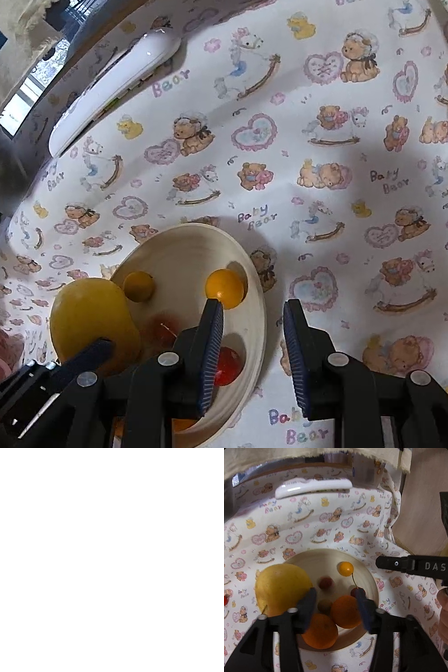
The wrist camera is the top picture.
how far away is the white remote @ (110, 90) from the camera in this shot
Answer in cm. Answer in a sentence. It's about 15.3 centimeters away.
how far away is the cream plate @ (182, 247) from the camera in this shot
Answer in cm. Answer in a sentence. It's about 24.4 centimeters away.
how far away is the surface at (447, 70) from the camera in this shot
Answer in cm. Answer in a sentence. It's about 14.3 centimeters away.
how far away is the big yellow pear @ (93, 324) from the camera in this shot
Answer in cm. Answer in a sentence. It's about 17.5 centimeters away.
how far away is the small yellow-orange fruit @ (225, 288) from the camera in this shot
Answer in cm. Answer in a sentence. It's about 18.2 centimeters away.
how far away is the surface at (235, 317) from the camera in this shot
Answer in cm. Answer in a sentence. It's about 18.6 centimeters away.
